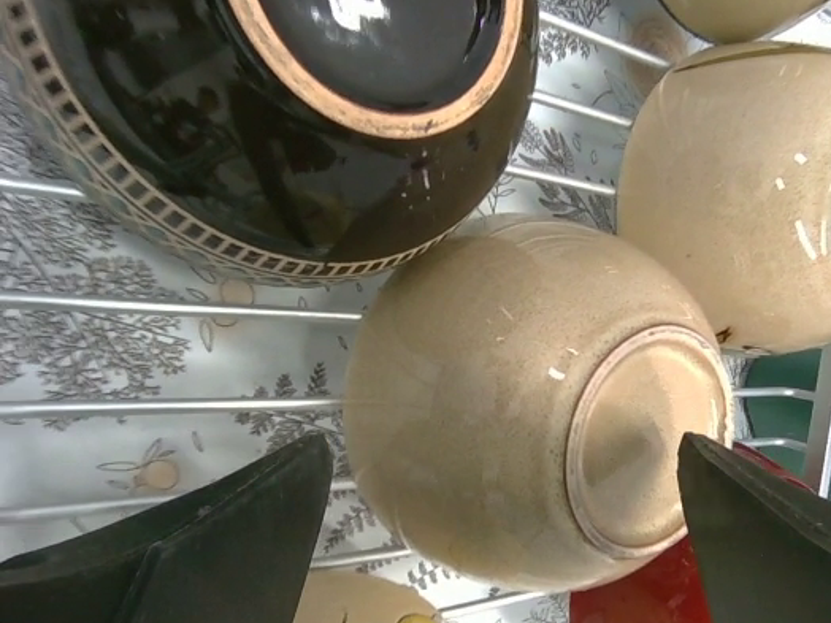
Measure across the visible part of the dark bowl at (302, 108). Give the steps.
True size ≈ 9.2 cm
Opposite edges: (38, 132), (520, 132)
Size in the image = 520 - 38 = 482 px
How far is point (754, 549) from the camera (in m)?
0.10
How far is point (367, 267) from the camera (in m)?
0.14
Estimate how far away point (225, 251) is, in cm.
12.2
